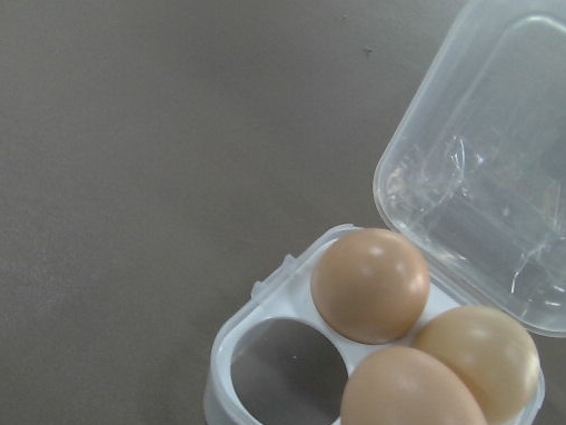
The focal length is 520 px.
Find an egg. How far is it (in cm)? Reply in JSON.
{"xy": [370, 278], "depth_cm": 17.6}
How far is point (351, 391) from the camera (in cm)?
15.3
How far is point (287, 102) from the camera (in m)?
0.317
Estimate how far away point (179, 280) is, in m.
0.224
